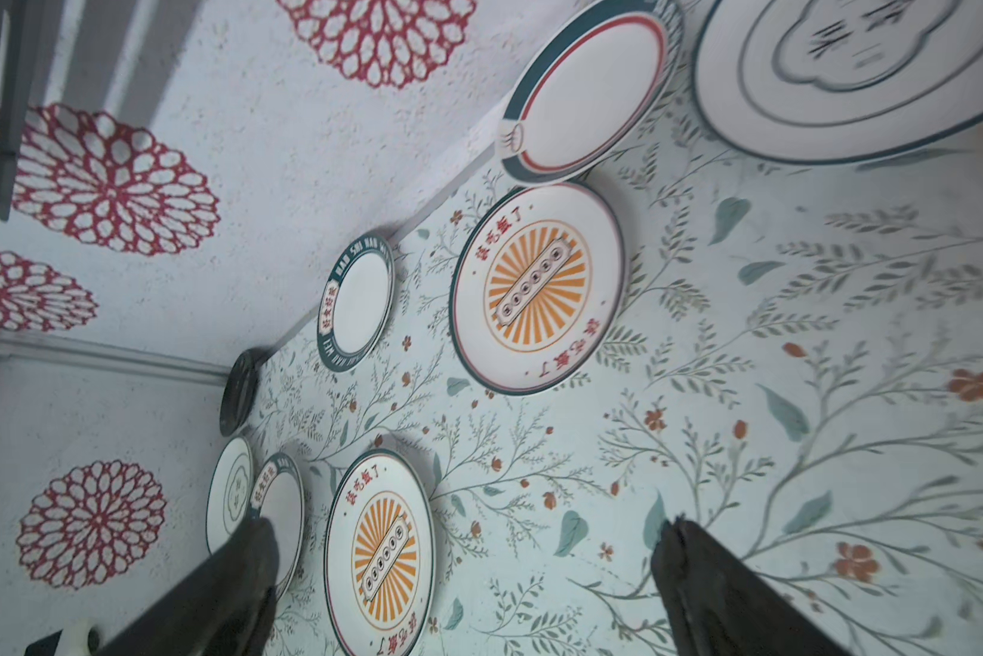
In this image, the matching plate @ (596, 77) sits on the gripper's right.
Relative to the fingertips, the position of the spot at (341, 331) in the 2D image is higher.
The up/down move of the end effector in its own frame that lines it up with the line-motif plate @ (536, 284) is 5cm down.
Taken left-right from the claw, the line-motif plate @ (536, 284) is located 6cm right.
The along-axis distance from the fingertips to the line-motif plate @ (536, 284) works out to 26cm.
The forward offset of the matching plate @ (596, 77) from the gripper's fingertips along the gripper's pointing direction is 35cm.
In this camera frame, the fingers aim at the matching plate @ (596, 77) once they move up.
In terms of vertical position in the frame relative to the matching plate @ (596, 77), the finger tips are further down.
